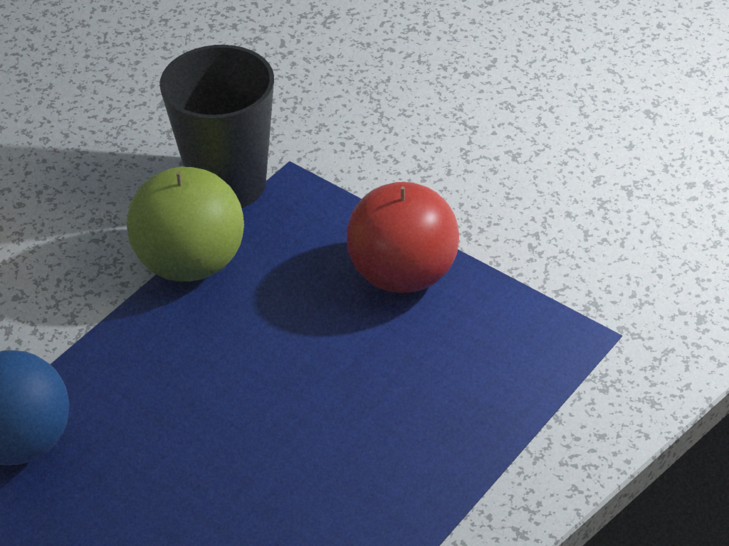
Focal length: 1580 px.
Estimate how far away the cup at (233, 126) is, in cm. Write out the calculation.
True size ≈ 6.6 cm
Edge pixels: (169, 121), (270, 129)
Apparent size = √((270 − 169)² + (129 − 121)²) = 101 px
Depth = focal length × true size / apparent size = 1580 × 6.6 / 101 = 103.2 cm
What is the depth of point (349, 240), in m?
1.00
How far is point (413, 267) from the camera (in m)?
0.98
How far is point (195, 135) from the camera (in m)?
1.02
